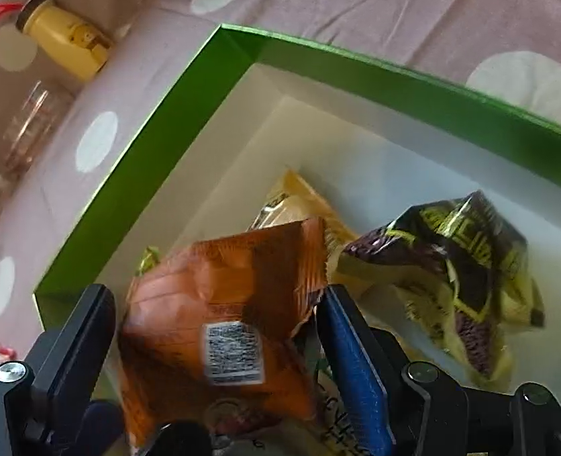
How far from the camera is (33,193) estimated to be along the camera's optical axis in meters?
0.423

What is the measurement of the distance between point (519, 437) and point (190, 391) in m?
0.080

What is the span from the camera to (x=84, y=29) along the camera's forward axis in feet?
1.422

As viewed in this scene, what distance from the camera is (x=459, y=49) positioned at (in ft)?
0.705

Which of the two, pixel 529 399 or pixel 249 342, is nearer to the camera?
pixel 529 399

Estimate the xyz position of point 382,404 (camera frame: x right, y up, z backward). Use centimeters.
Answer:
(2.1, -3.6, -7.7)

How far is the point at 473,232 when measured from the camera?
12.3 cm

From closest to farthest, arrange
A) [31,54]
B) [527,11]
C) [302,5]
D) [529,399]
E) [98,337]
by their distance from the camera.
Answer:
1. [529,399]
2. [98,337]
3. [527,11]
4. [302,5]
5. [31,54]

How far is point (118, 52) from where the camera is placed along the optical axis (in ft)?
1.439

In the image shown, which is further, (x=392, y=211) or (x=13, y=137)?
(x=13, y=137)

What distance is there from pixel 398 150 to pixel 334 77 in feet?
0.173

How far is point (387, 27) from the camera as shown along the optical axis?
24.8cm

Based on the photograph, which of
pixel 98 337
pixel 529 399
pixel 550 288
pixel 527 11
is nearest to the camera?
pixel 529 399

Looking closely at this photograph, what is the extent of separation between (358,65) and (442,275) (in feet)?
0.281

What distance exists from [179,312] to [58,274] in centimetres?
16.2

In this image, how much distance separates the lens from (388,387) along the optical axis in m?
0.080

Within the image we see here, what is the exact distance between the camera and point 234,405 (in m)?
0.102

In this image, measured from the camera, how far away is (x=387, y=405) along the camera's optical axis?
3.01 inches

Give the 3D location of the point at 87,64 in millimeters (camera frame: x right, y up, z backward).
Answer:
(-237, 202, -444)

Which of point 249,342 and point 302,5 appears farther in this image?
point 302,5

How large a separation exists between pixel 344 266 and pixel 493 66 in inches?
5.94

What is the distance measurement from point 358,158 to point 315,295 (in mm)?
125

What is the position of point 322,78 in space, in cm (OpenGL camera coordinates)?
(2.2, 7.3, -19.5)
